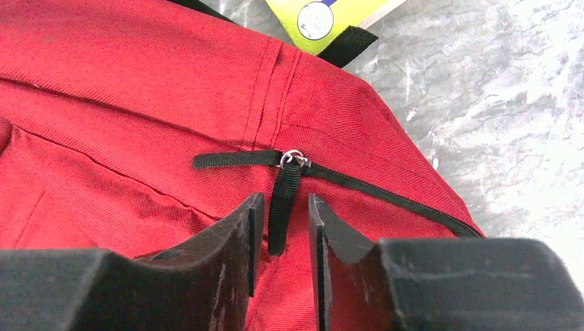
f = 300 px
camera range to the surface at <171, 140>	0.174 m.
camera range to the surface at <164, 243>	0.176 m.
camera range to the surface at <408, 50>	0.205 m.
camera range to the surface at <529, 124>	0.200 m.
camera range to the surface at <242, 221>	0.104 m.
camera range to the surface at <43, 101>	0.179 m.
